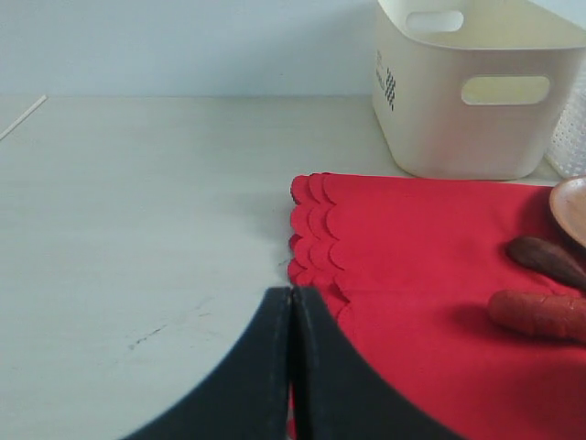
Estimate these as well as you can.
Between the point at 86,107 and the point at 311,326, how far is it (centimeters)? 63.6
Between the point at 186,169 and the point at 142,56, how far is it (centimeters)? 23.0
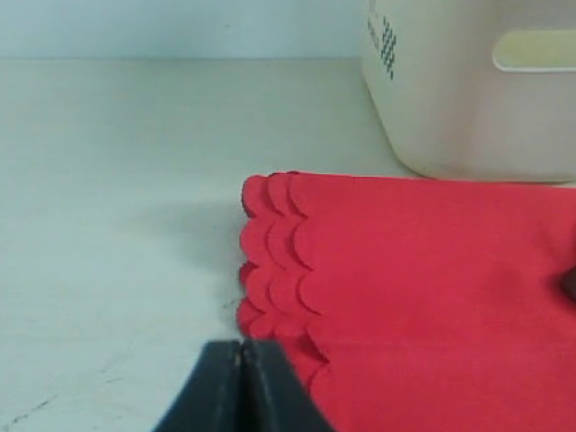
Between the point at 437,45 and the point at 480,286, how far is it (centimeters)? 15.4
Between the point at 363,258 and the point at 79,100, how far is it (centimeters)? 31.8
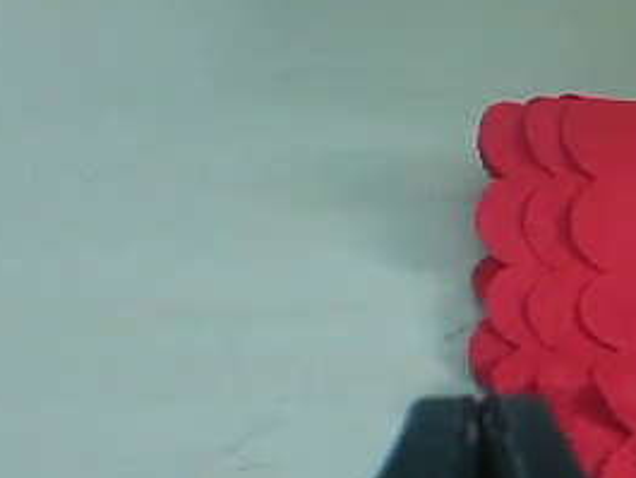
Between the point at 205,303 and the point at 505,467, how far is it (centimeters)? 31.0
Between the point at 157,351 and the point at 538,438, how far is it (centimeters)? 29.2
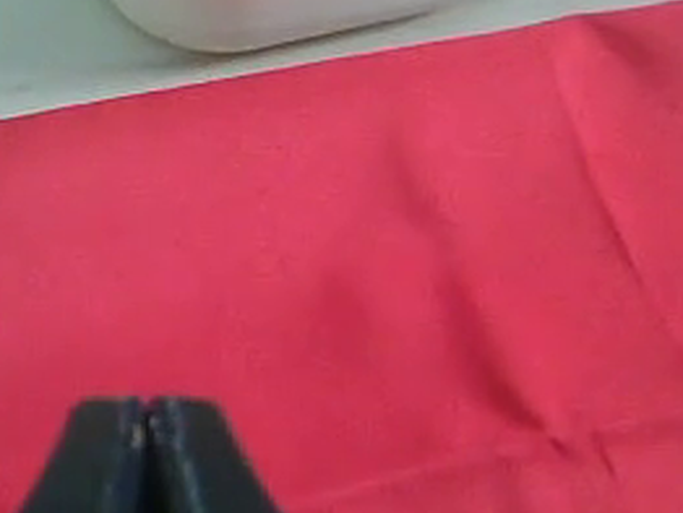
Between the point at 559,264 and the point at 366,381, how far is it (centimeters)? 7.2
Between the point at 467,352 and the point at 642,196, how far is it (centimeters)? 8.1
